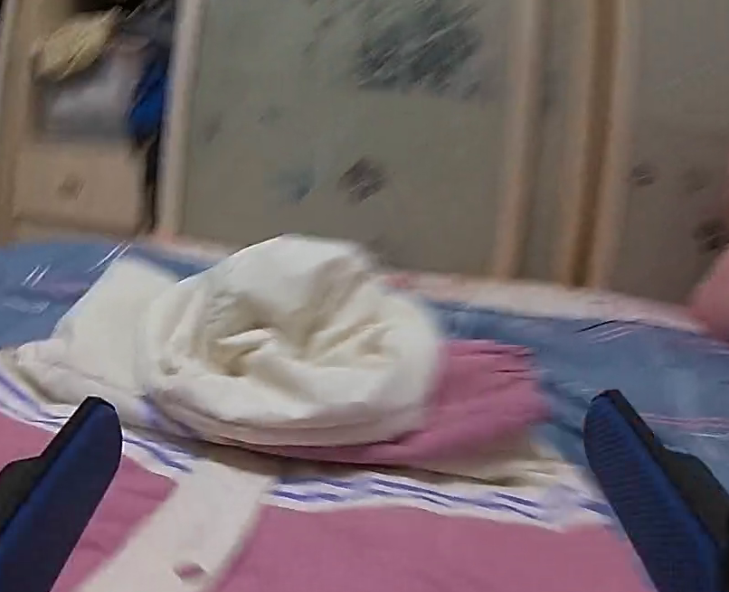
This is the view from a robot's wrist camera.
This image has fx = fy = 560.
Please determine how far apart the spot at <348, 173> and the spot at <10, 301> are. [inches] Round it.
31 inches
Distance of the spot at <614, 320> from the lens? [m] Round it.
0.89 metres
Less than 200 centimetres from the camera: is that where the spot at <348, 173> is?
yep
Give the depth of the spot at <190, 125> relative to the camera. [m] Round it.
1.20 metres
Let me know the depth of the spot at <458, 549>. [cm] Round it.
28 centimetres
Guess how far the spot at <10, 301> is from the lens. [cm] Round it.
59 centimetres
